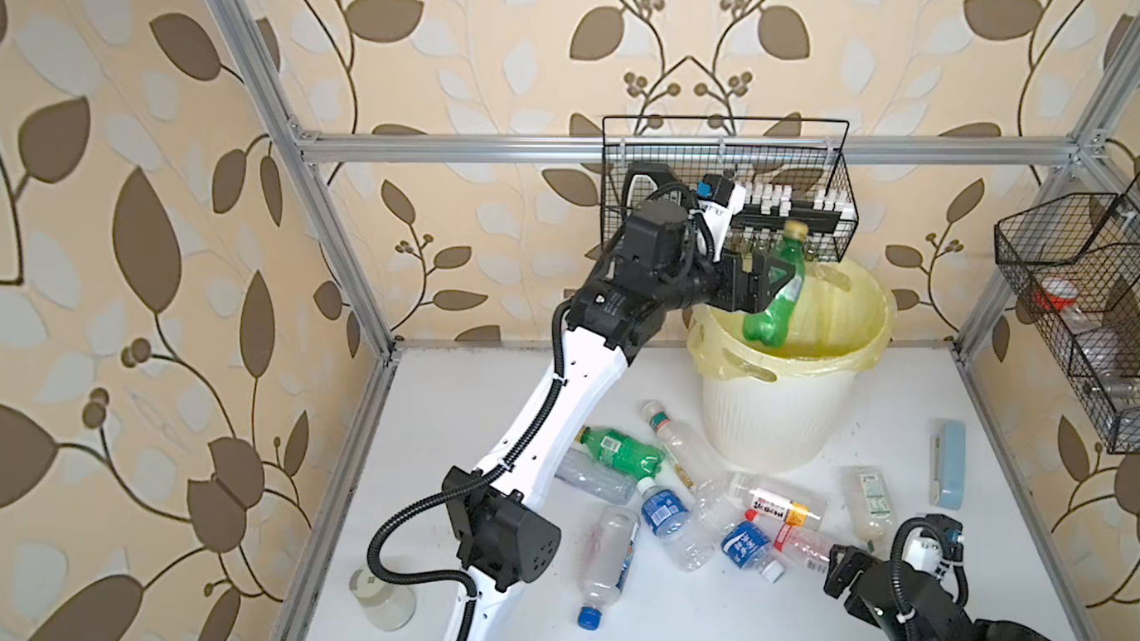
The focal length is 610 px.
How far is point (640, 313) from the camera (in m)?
0.607
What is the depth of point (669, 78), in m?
0.865
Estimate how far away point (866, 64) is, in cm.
84.8
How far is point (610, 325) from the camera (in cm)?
60.2
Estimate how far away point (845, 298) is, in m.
0.961
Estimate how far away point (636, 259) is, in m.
0.625
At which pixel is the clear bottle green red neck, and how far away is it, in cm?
(684, 451), 102.6 cm
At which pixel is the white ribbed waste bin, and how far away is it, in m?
(779, 418), 0.916 m
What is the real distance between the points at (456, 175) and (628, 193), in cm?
32.8
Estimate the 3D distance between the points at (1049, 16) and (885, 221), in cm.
33.2
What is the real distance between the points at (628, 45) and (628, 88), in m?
0.057
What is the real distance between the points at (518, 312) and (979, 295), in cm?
88.8
